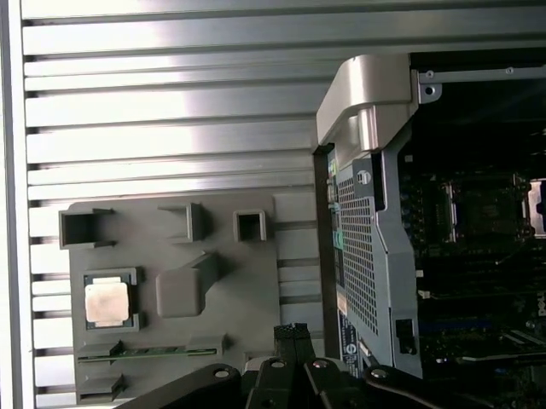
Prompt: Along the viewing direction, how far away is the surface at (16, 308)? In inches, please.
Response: 14.1 in

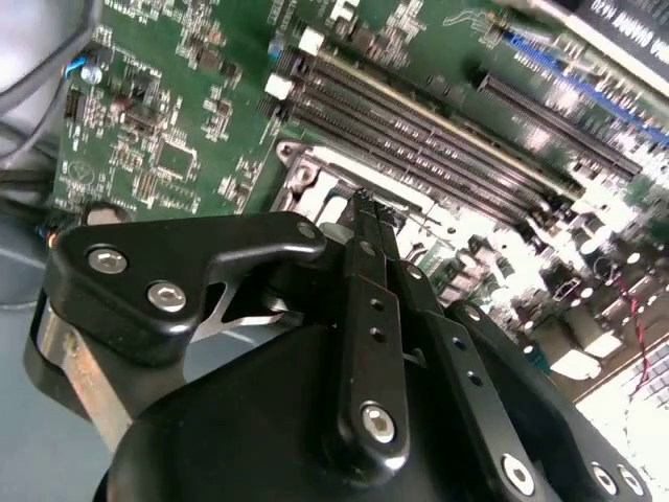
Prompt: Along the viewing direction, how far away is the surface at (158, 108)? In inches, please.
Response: 7.2 in

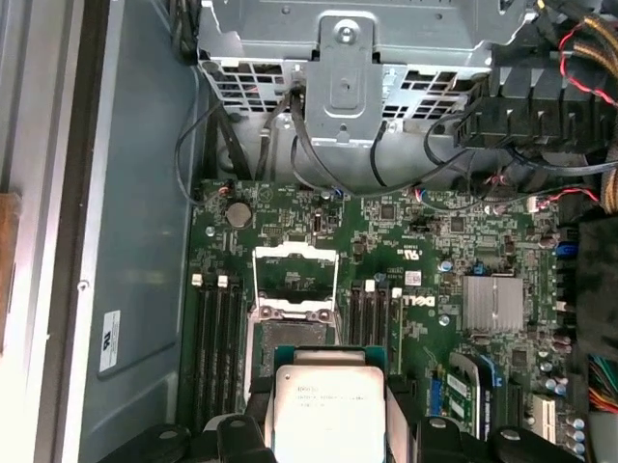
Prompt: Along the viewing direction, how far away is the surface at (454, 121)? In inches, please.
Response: 13.3 in

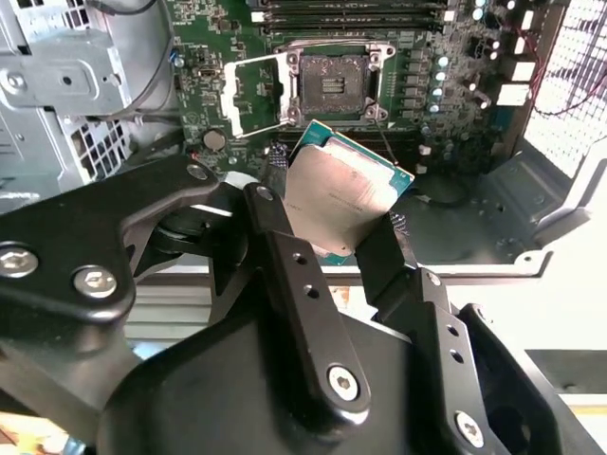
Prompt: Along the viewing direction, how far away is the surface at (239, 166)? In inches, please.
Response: 15.2 in

